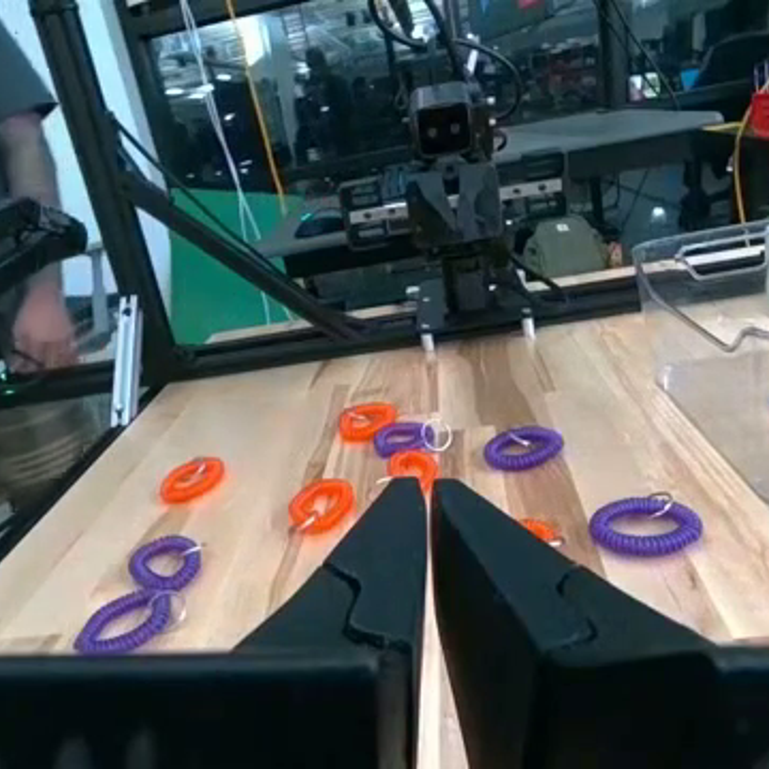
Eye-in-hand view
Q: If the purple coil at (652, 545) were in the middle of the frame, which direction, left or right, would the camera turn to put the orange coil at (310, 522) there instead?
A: left
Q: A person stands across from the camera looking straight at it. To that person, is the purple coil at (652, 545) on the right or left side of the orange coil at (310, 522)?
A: left
